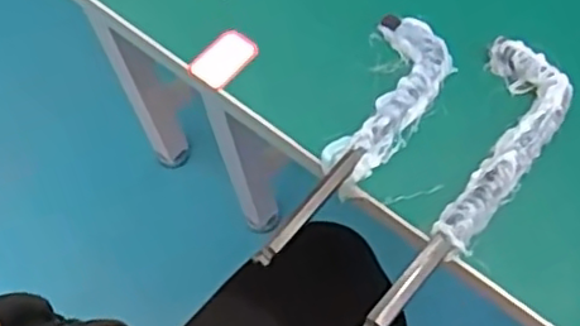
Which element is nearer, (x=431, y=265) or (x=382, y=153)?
(x=431, y=265)

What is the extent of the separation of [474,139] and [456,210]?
4.9 cm

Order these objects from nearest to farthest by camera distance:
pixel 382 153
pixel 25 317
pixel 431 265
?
1. pixel 25 317
2. pixel 431 265
3. pixel 382 153

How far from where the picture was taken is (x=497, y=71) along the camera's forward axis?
41.1cm

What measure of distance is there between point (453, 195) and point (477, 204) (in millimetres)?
18

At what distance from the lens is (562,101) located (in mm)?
389

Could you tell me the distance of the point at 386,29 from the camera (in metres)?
0.43

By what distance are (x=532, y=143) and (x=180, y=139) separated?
35.28 inches

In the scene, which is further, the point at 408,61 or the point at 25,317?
the point at 408,61

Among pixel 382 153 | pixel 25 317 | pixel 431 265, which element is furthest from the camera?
pixel 382 153

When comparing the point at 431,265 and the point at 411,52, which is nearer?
the point at 431,265

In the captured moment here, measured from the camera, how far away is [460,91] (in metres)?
0.41

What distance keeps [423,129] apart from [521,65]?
6.2 cm

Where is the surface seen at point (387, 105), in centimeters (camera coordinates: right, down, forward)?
(5.0, -3.0, 39.8)

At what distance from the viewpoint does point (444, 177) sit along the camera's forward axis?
39.0cm

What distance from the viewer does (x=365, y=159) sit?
1.279 feet

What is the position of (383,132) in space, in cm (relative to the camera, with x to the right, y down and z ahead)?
(4.8, -1.6, 39.4)

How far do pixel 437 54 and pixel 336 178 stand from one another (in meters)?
0.09

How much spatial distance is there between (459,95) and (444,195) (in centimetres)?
6.0

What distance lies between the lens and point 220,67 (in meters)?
0.43

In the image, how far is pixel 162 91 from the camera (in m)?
1.19

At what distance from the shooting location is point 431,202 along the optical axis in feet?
1.25

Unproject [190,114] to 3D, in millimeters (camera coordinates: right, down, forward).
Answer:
(-154, -75, 1207)
